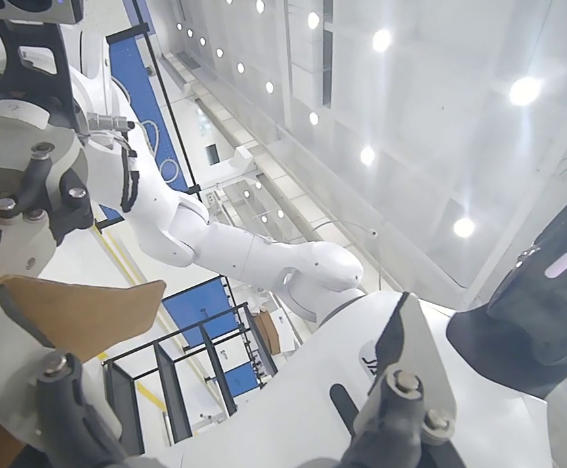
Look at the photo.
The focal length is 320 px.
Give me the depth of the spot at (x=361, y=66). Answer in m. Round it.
4.42 metres
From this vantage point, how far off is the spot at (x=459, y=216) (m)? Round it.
4.15 metres
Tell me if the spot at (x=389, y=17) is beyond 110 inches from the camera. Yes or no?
Yes
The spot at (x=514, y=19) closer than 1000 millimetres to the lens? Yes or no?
No
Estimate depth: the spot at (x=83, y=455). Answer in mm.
54 millimetres
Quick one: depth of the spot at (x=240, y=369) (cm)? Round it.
387 centimetres
